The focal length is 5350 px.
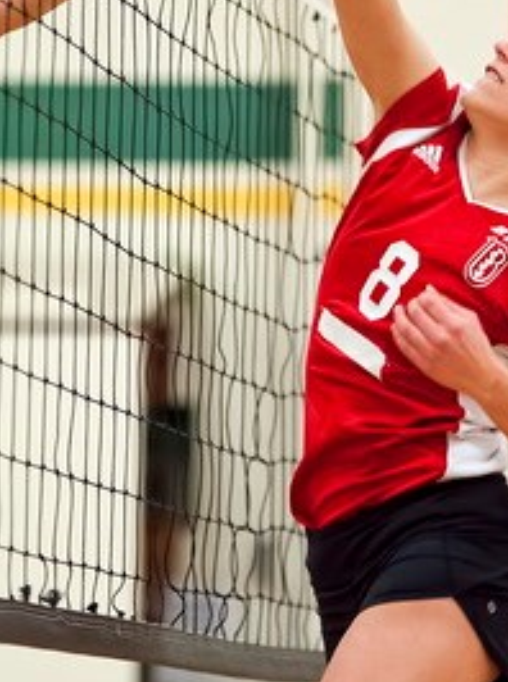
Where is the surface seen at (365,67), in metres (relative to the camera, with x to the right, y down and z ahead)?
(0.19, -0.47, 9.23)

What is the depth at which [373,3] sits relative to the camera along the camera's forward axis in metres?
9.06

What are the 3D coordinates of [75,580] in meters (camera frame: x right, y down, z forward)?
(-0.55, 0.74, 16.42)

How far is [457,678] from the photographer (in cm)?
845

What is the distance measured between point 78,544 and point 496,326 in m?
6.56

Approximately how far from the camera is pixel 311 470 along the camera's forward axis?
353 inches

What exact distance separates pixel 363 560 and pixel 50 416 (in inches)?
408

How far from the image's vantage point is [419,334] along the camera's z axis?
834 cm

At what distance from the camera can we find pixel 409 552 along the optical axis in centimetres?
862

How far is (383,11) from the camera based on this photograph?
9.09 m

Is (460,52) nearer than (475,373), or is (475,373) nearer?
(475,373)

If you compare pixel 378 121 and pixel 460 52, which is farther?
pixel 460 52

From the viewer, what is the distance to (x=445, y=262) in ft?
29.2

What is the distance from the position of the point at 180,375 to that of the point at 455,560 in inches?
484

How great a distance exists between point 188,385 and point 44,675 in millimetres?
1607

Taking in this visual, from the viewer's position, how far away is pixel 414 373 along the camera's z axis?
8.82 meters

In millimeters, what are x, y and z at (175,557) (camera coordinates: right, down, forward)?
(-303, 841, 20769)

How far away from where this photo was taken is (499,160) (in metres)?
9.11

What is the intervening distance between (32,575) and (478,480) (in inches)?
342

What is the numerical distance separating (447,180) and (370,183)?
0.18 meters
